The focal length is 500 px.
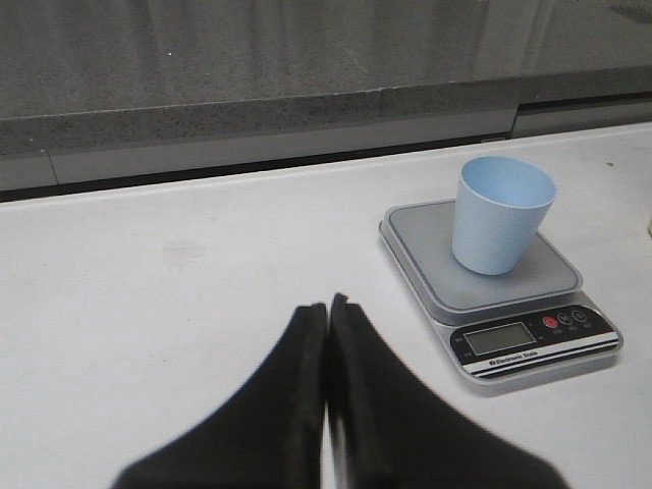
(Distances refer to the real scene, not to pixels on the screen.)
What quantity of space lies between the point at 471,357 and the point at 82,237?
1.270 feet

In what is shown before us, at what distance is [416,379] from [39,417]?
14.33 inches

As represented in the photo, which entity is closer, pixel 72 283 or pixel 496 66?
pixel 72 283

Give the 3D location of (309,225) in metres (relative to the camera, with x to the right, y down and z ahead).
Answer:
(-0.019, 0.004, 0.537)

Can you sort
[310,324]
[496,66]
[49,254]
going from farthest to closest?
[496,66]
[49,254]
[310,324]

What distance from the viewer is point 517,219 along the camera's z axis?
382 mm

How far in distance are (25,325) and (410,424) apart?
439 mm

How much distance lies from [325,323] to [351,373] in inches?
1.23

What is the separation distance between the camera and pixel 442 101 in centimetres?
63.2

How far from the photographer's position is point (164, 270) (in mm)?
475

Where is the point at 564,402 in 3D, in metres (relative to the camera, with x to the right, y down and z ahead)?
(0.178, 0.136, 0.378)

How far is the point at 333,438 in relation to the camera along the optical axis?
98mm

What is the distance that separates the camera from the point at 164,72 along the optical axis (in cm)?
60.5

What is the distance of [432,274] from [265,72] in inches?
13.41

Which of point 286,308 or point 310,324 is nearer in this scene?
point 310,324

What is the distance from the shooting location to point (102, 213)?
0.539 metres

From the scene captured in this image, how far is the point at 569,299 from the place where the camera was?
43.3 cm

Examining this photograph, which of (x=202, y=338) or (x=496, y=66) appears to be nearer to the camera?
(x=202, y=338)

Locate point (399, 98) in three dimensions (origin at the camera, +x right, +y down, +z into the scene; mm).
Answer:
(89, -151, 610)

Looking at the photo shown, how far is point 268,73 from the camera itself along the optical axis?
61.8cm

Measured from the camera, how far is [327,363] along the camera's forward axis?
0.363 ft

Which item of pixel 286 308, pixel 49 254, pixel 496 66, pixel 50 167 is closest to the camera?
pixel 286 308

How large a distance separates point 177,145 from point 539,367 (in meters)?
0.431
